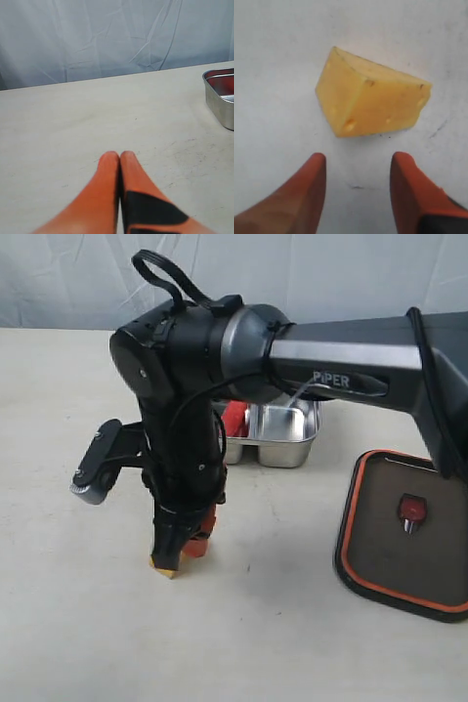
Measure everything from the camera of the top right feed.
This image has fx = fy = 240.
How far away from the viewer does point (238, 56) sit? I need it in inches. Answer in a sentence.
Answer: The range from the camera to point (238, 56) is 6.0 in.
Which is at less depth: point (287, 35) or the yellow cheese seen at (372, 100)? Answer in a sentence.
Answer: Between point (287, 35) and the yellow cheese seen at (372, 100), the one that comes first in depth is the yellow cheese seen at (372, 100).
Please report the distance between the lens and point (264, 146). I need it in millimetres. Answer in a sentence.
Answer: From the viewpoint of this photo, point (264, 146) is 179 mm away.
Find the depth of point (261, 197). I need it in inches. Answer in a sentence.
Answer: The camera is separated from point (261, 197) by 7.9 in.
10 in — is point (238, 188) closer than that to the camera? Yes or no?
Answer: Yes.
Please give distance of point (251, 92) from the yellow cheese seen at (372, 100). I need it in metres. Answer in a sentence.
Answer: A straight line from point (251, 92) to the yellow cheese seen at (372, 100) would be 0.087 m long.
